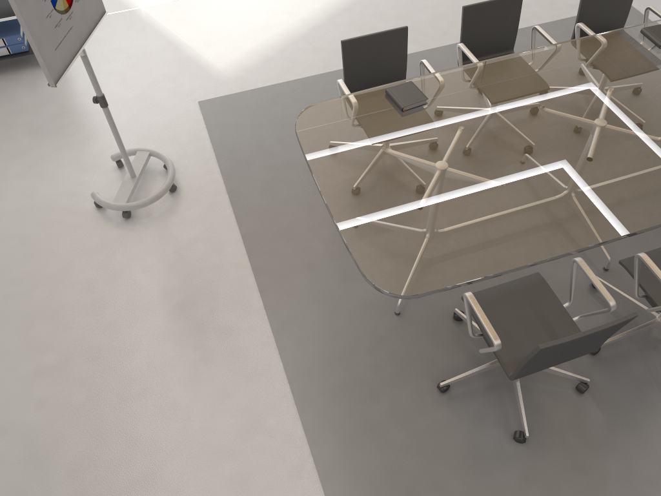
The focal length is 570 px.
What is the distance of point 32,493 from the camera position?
2.58 m

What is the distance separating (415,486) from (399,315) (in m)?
0.89

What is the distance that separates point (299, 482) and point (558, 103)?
232 cm

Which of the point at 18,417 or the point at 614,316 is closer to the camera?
the point at 18,417

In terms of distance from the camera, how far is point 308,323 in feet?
10.1

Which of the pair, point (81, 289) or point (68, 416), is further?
point (81, 289)

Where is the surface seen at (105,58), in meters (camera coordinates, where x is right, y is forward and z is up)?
(-1.83, 4.66, 1.54)

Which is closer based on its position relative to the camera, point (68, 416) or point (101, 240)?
point (68, 416)

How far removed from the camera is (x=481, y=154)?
9.25 ft

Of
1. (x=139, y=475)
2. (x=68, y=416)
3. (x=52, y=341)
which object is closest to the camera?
(x=139, y=475)

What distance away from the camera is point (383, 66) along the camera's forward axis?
351cm

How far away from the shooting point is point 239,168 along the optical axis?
12.6 feet

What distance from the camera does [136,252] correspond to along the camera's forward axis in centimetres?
341

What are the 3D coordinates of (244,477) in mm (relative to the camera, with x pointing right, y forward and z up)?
(-391, 2600, -1042)

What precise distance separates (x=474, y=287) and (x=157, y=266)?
71.9 inches

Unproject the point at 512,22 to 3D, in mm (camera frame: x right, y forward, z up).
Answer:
(1172, 3693, 1451)

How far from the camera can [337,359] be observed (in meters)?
2.95

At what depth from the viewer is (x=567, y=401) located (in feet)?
9.13

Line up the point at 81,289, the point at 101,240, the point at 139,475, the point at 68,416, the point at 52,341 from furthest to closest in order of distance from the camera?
1. the point at 101,240
2. the point at 81,289
3. the point at 52,341
4. the point at 68,416
5. the point at 139,475

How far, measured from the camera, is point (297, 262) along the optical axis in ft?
10.9

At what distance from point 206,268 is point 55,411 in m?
1.06

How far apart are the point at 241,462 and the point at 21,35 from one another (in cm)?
377

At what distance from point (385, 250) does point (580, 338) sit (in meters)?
0.84
